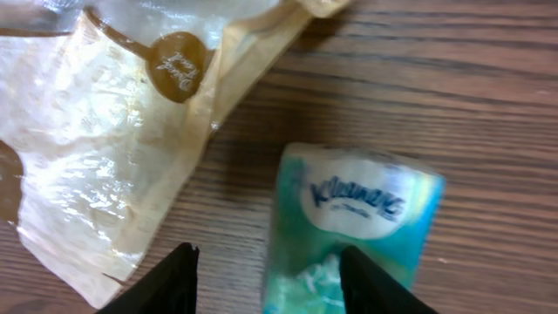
The depth of the surface at (173, 166) is 3.9 inches.
The distance separating the surface at (173, 166) and the surface at (497, 207) is roughly 4.9 inches.
The direct distance between the surface at (517, 58) and the surface at (547, 181) works out to 1.9 inches.
The surface at (446, 175) has a depth from the camera of 4.3 inches.
As far as I can tell, the surface at (517, 58) is 3.9 inches from the camera.
The surface at (306, 276) lies at a distance from the surface at (364, 194) of about 1.4 inches.
